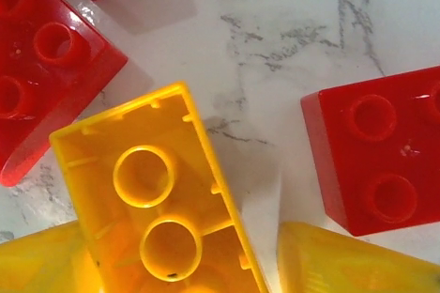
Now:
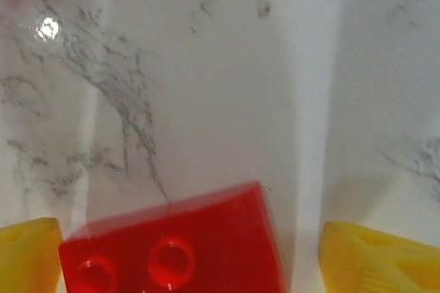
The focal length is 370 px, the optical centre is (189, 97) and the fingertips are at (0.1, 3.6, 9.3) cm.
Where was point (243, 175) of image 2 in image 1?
out of view
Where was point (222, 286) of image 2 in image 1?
out of view
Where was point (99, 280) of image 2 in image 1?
[370, 120]
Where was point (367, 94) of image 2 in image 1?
out of view
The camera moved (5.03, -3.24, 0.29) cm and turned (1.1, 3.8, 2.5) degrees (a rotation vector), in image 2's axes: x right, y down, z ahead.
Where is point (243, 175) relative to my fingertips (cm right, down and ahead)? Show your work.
Same point in image 1: out of view, so can't triangulate
Estimated depth: about 9.7 cm
Right of the camera = (x - centre x) * depth / focal length = (243 - 189) * 9.7 / 370 = 1.4 cm
Down from the camera = (y - centre y) * depth / focal length = (175 - 97) * 9.7 / 370 = 2.0 cm
From the fingertips = (right, down, depth) - fingertips = (1.4, 2.0, 9.7) - (0.1, 3.6, 9.3) = (1.3, -1.6, 0.4) cm
If I closed now, would that point be between the fingertips? maybe
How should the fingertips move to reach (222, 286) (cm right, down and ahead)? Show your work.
Same point in image 1: out of view, so can't triangulate
Estimated depth: about 7.5 cm
Right of the camera = (x - centre x) * depth / focal length = (222 - 189) * 7.5 / 370 = 0.7 cm
Down from the camera = (y - centre y) * depth / focal length = (286 - 97) * 7.5 / 370 = 3.8 cm
From the fingertips = (right, down, depth) - fingertips = (0.7, 3.8, 7.5) - (0.1, 3.6, 9.3) = (0.6, 0.2, -1.8) cm
If I closed now, would that point be between the fingertips? yes
